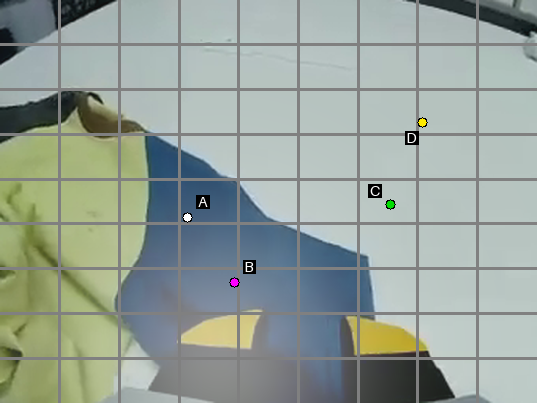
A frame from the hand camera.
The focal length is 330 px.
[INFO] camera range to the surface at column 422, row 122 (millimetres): 330
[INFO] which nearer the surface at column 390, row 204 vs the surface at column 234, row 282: surface at column 234, row 282
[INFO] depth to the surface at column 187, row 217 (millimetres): 232
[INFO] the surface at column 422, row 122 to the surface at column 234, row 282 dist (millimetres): 269
